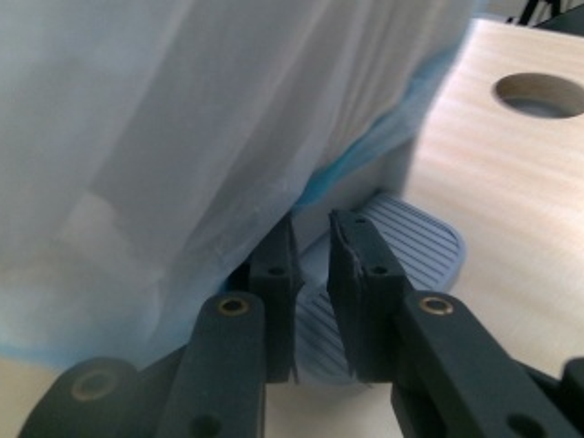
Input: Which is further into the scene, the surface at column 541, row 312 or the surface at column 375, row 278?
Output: The surface at column 541, row 312, by depth.
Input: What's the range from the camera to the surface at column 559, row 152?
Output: Estimated at 0.196 metres.
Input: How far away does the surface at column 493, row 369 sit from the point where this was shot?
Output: 0.056 metres or so.
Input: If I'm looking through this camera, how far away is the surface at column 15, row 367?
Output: The surface at column 15, row 367 sits about 0.137 metres away.
